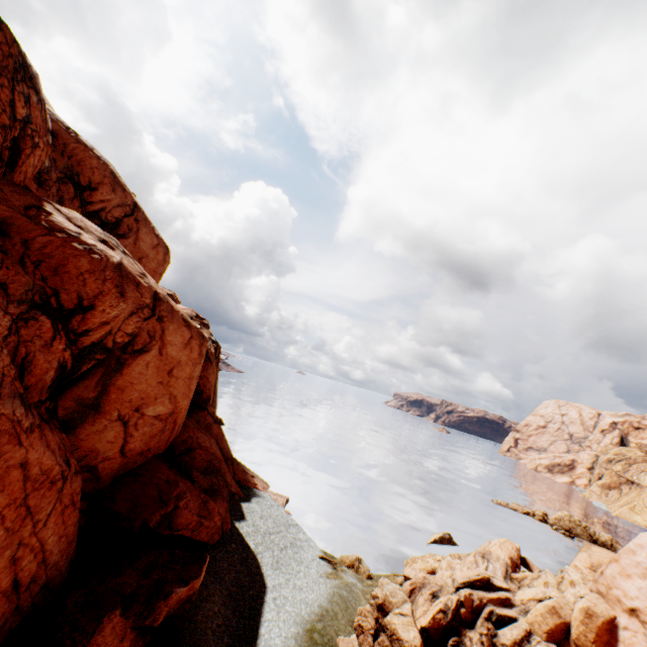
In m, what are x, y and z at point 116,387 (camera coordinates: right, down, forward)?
(-10.92, 3.39, 17.09)

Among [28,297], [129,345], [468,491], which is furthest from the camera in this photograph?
[468,491]

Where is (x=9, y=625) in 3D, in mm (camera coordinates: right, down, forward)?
(-9332, 8971, 9617)

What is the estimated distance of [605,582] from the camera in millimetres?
14359

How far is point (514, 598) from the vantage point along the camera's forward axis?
16531mm

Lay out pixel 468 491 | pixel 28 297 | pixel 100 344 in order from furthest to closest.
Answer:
pixel 468 491, pixel 100 344, pixel 28 297

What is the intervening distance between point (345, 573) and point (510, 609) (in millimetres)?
10302

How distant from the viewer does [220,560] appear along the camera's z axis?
1734cm

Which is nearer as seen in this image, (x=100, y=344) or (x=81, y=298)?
(x=81, y=298)

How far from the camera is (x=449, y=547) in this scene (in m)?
31.8

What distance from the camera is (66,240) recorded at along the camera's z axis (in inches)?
512

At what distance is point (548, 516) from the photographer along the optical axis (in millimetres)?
54125

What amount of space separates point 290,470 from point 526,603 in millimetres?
28963

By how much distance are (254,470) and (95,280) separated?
30.6m

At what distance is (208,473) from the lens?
21312 mm

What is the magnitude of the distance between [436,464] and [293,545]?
57267 mm

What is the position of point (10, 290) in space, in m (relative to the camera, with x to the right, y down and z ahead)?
(-10.50, -1.10, 10.86)

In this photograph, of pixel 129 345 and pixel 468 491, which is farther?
pixel 468 491

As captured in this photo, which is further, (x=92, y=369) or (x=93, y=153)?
(x=93, y=153)

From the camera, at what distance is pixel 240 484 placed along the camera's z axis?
95.5ft

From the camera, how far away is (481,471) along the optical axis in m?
78.1

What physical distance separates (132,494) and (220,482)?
19.4 ft

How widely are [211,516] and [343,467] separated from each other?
108ft
